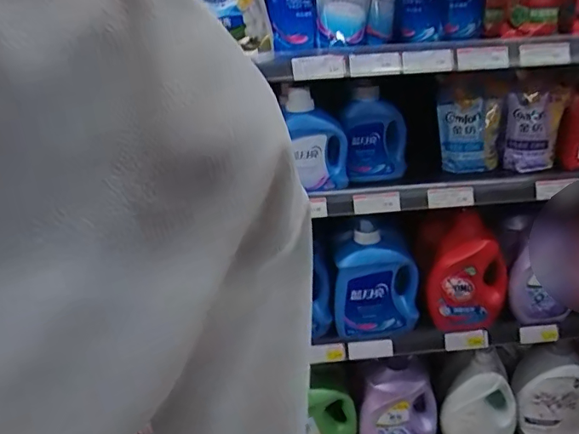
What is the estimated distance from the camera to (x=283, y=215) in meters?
0.27

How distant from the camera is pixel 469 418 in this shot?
125.2 centimetres

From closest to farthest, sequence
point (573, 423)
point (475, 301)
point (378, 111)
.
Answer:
point (378, 111) → point (475, 301) → point (573, 423)

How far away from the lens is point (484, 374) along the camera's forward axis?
1260mm

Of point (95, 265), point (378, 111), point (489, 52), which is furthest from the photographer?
point (378, 111)

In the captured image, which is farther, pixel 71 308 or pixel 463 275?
pixel 463 275

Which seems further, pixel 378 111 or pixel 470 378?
pixel 470 378

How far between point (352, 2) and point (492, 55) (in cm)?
28.2

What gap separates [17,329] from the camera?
0.708 feet

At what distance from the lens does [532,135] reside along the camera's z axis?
1.06 meters

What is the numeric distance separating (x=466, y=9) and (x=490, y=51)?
4.89 inches

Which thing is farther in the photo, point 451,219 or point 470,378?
point 470,378

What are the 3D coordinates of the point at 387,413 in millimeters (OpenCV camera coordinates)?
(253, 504, 1281)

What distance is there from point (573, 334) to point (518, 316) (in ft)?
0.44

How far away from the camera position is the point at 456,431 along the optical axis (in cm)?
131.2

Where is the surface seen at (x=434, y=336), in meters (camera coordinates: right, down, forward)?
(0.344, 0.283, 1.175)

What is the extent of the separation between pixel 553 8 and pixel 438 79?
0.26 m

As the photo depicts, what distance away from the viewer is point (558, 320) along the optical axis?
116.0cm

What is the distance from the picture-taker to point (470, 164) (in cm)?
110.5

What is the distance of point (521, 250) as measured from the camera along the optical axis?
3.663 ft

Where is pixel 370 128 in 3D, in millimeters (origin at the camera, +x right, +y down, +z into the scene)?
(174, -189, 1065)

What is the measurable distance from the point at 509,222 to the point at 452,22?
0.48 m

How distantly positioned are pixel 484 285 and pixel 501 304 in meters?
0.07
